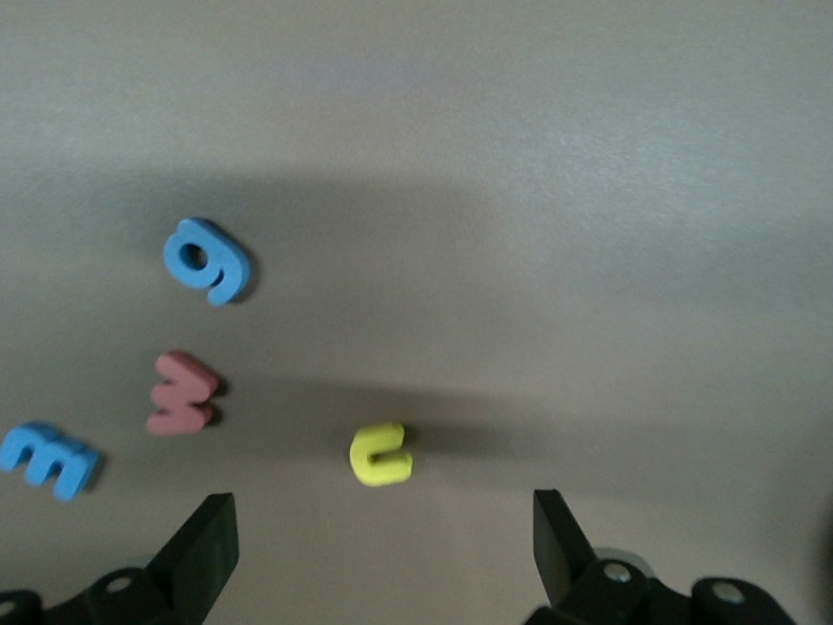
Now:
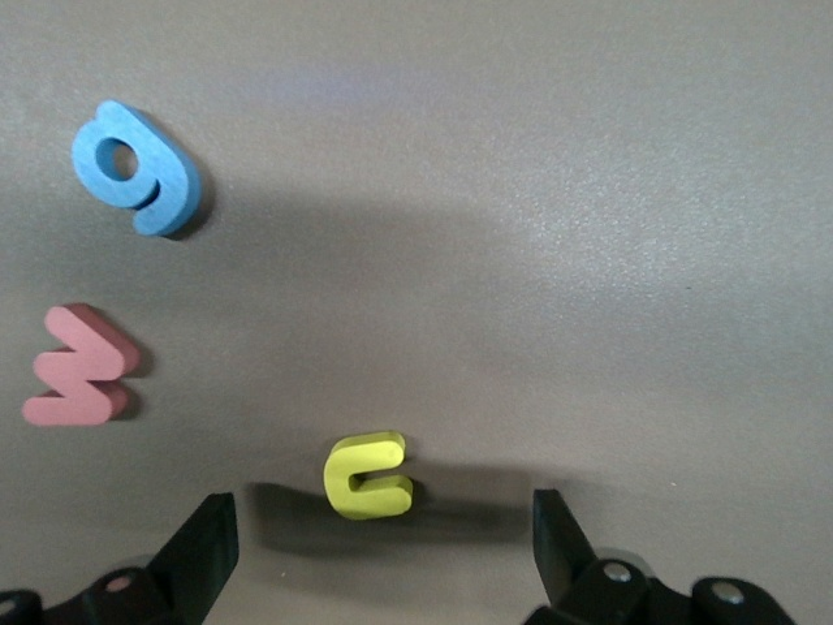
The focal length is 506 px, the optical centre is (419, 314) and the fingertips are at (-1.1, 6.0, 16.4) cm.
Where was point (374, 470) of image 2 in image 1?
[384, 452]
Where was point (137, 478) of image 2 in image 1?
[223, 464]
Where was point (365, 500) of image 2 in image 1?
[378, 473]
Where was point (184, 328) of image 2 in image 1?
[247, 361]
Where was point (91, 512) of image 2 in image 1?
[196, 489]
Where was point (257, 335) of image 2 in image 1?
[296, 363]
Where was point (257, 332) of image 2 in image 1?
[295, 361]
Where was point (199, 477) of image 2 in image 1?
[265, 460]
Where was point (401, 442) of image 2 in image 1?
[401, 431]
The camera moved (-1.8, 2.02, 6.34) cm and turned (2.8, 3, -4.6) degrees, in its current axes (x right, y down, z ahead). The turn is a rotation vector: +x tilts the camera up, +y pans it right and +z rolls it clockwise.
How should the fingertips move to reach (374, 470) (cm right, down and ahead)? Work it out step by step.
Match in image 1: (384, 452)
Lens distortion: small
Corrected for the turn = (384, 452) rotated by (-2.8, -3, 4.6) degrees = (344, 475)
Parallax in x = 344 - 374 = -30 px
Pixels from centre = 344 - 419 = -75 px
Depth = (focal length · move right - pixels from centre · move ahead) / parallax = (506 · (-1.8) - (-75) · 6.34) / (-30) = (-910.8 - (-475.5)) / (-30) = -435.3 / (-30) = 14.5 cm
Right of the camera = (x - centre x) · depth / focal length = (374 - 419) · 14.5 / 506 = -1.3 cm
Down from the camera = (y - centre y) · depth / focal length = (470 - 314) · 14.5 / 506 = 4.5 cm
From the fingertips = (right, down, depth) - fingertips = (-1.3, 4.5, 14.5) - (-1.1, 6.0, 16.4) = (-0.2, -1.5, -1.9) cm
Between the fingers? maybe
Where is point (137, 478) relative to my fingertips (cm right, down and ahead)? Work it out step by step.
Match in image 1: (223, 464)
Lens distortion: small
Corrected for the turn = (223, 464) rotated by (-2.8, -3, 4.6) degrees = (176, 477)
Parallax in x = 176 - 137 = 39 px
Pixels from centre = 176 - 419 = -243 px
Depth = (focal length · move right - pixels from centre · move ahead) / parallax = (506 · (-1.8) - (-243) · 6.34) / 39 = (-910.8 - (-1540.62)) / 39 = 629.82 / 39 = 16.1 cm
Right of the camera ≈ -9.1 cm
Down from the camera ≈ 5.3 cm
From the fingertips = (right, down, depth) - fingertips = (-9.1, 5.3, 16.1) - (-1.1, 6.0, 16.4) = (-8.0, -0.7, -0.3) cm
Between the fingers? no
